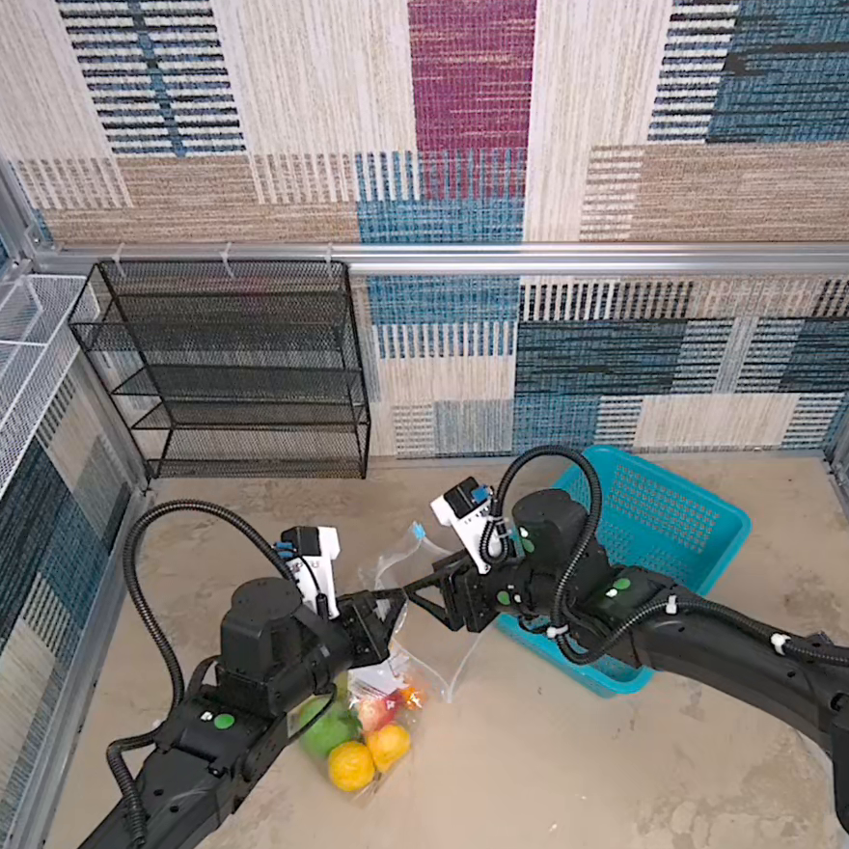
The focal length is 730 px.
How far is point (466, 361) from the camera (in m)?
1.121
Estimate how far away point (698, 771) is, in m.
0.897
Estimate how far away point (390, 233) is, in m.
0.953
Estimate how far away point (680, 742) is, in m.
0.926
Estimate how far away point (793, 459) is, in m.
1.251
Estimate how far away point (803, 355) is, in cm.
112.0
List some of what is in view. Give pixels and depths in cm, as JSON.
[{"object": "yellow toy lemon", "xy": [390, 745], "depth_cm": 87.7}, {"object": "yellow toy pear", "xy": [351, 762], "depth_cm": 85.2}, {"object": "black wire mesh shelf", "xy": [217, 369], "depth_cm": 112.2}]
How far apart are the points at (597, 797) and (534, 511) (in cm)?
40.5
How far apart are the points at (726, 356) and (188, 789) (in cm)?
96.0
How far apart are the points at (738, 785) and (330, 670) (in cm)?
53.5
